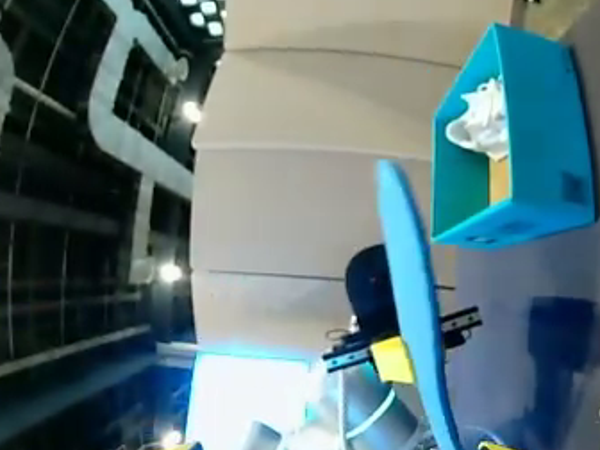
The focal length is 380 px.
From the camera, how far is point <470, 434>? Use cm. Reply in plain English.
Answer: Relative to the camera, point <470, 434> sits at a depth of 70 centimeters.
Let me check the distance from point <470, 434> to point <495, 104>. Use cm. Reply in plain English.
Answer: The vector from point <470, 434> to point <495, 104> has a length of 71 centimeters.
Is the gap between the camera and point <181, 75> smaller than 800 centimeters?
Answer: yes
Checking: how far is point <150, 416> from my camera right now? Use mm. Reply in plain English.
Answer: The camera sees point <150, 416> at a depth of 5579 millimeters.
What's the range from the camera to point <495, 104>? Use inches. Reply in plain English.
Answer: Point <495, 104> lies at roughly 22 inches from the camera.
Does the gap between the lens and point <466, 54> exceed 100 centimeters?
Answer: yes
